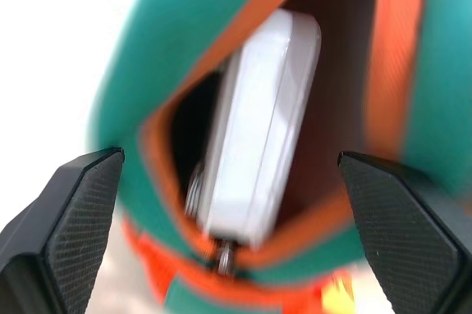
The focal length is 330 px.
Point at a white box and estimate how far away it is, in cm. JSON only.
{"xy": [263, 130], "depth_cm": 9.6}
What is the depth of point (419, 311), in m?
0.065
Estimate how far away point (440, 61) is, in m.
0.074
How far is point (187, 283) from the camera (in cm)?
12.5
